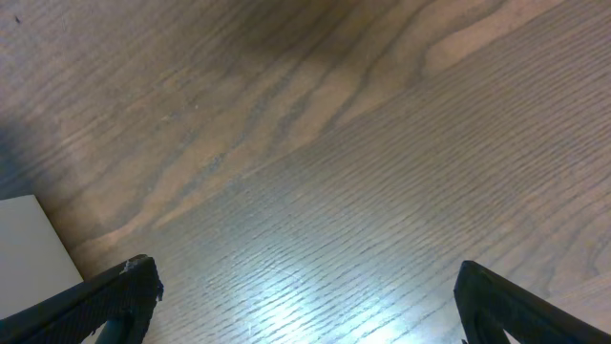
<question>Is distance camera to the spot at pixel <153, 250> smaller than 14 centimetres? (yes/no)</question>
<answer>No.</answer>
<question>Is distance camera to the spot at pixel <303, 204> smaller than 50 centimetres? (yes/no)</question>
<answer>Yes.</answer>
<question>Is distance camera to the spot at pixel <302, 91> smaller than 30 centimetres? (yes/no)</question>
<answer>Yes.</answer>
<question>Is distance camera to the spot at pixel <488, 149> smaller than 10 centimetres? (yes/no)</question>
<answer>No.</answer>
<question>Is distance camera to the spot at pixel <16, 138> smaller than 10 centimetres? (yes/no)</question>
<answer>No.</answer>
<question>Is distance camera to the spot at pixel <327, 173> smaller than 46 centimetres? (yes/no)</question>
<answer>Yes.</answer>
